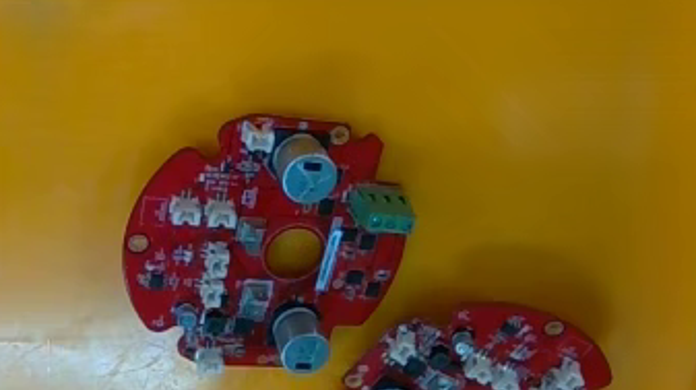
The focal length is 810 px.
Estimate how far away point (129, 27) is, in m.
0.238
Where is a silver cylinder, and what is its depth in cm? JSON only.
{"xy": [302, 168], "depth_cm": 22.9}
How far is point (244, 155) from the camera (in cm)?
24.2
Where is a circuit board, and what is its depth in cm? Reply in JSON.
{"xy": [199, 244], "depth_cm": 25.1}
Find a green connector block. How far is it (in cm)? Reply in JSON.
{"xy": [374, 209], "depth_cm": 24.5}
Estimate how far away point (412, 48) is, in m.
0.243
